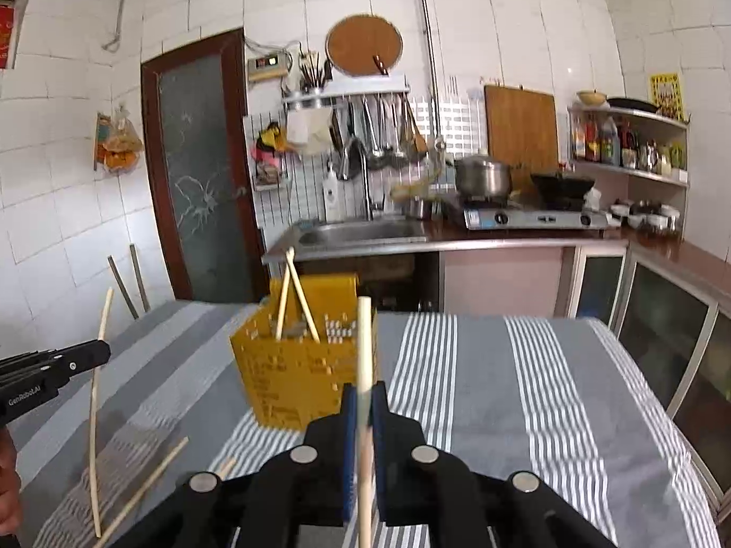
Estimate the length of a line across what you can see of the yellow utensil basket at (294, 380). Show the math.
True size ~ 16.2 cm
Opposite edges: (293, 289), (293, 429)
Size in the image = 429 - 289 = 140 px
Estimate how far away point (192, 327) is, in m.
0.61
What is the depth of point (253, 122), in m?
1.38
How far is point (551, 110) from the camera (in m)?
1.30
